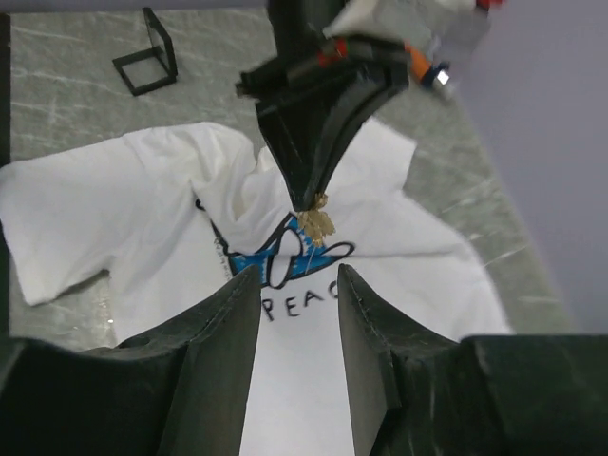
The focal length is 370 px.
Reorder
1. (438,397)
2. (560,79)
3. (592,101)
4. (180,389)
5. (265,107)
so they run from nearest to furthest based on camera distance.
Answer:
(438,397) → (180,389) → (265,107) → (592,101) → (560,79)

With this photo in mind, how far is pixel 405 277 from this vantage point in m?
0.52

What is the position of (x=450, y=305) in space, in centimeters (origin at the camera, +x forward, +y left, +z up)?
(51.7, -19.4, -11.0)

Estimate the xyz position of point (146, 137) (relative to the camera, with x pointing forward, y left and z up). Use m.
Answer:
(0.523, 0.232, 0.125)

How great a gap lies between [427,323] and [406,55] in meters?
0.37

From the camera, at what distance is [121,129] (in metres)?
0.53

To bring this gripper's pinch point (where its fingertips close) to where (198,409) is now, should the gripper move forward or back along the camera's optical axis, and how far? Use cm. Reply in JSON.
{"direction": "back", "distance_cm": 8.0}

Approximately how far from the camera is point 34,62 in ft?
1.79

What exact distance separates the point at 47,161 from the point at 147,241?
185mm

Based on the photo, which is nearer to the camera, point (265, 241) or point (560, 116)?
point (265, 241)

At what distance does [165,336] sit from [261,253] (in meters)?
0.40

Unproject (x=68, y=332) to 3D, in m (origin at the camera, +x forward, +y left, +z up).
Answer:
(0.416, 0.273, -0.119)

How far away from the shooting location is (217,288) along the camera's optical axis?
464 mm

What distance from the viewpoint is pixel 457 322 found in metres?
0.51

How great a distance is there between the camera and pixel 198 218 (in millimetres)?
494

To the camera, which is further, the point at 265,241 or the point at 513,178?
the point at 513,178

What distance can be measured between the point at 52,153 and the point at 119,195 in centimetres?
11.2

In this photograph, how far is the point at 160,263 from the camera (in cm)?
45.9

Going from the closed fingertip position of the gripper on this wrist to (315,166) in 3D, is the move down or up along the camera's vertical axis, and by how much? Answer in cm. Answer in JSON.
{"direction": "up", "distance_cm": 6.0}

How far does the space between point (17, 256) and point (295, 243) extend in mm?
327

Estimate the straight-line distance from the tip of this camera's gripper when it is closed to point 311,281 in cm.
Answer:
34.6

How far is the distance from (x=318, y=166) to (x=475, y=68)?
507 mm

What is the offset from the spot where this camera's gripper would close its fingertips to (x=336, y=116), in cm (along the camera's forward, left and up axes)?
(8.4, -2.1, 8.7)

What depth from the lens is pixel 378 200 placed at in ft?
1.72

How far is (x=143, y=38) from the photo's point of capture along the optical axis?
1.965 feet

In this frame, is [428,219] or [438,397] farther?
[428,219]

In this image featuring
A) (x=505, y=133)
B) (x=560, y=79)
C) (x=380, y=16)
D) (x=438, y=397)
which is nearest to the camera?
(x=438, y=397)
